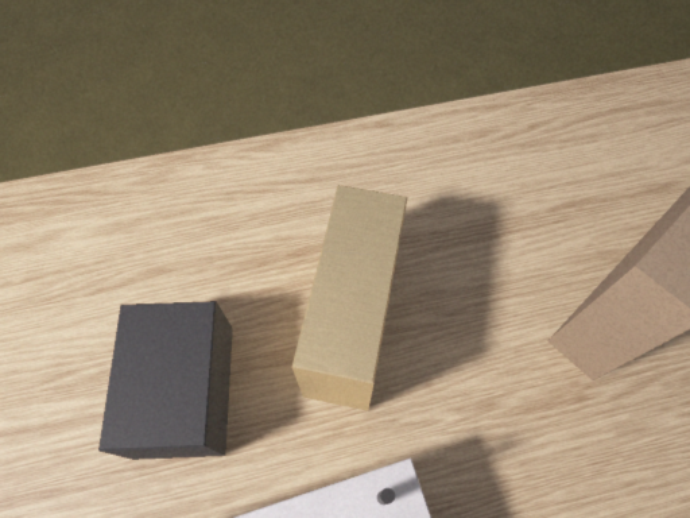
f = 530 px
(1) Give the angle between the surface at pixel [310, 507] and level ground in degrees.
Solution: 0
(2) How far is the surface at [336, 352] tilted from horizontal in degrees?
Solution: 0
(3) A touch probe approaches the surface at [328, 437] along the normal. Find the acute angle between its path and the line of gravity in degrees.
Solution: 0
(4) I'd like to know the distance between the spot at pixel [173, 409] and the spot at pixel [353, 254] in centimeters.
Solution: 10.7
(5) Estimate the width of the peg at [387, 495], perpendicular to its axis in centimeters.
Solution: 0.6
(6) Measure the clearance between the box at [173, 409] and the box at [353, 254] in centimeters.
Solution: 3.9
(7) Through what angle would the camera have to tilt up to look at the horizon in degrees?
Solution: 65
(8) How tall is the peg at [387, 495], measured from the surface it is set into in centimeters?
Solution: 2.7
